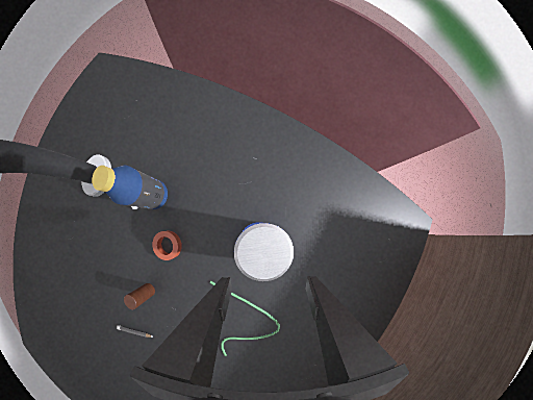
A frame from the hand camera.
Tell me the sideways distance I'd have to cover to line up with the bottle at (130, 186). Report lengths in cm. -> Best guess: 17.6 cm to the left.
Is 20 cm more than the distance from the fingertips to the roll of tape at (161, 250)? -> no
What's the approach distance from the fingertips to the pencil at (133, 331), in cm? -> 8.5 cm along the approach axis.
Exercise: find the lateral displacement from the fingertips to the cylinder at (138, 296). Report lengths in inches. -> My estimate is 8.3 in to the left.
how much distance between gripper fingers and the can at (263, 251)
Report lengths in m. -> Roughly 0.079 m.
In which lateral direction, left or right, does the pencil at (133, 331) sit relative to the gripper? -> Left, I think.
